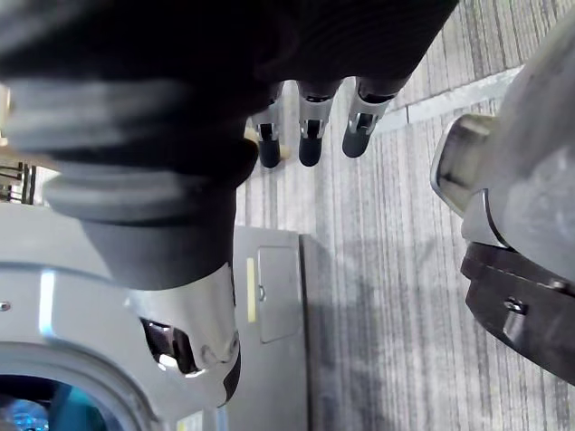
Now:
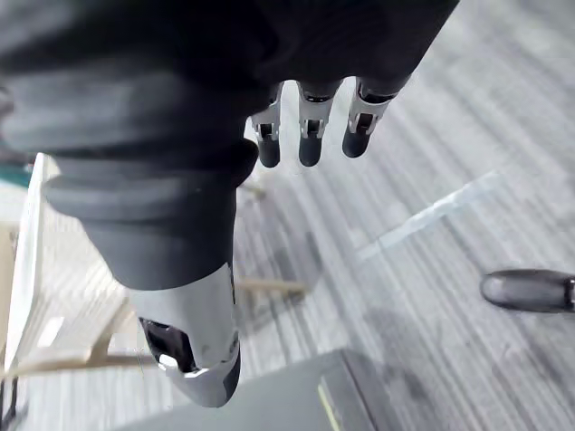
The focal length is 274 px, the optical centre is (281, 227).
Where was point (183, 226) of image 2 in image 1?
on the gripper
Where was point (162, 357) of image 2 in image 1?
on the gripper
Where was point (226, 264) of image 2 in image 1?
on the gripper
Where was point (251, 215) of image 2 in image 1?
hidden
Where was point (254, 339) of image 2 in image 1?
hidden
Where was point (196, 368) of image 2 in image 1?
on the gripper
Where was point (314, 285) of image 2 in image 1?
hidden
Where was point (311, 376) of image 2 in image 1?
hidden
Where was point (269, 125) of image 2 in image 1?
on the gripper
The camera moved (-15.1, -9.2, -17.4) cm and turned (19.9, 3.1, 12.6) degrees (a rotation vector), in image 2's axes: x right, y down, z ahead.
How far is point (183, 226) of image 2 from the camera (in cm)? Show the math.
In image 1: it moves with the camera, so can't triangulate
Estimated depth ≈ 6.0 cm
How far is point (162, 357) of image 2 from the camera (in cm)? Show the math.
In image 1: it moves with the camera, so can't triangulate
Estimated depth ≈ 7.6 cm
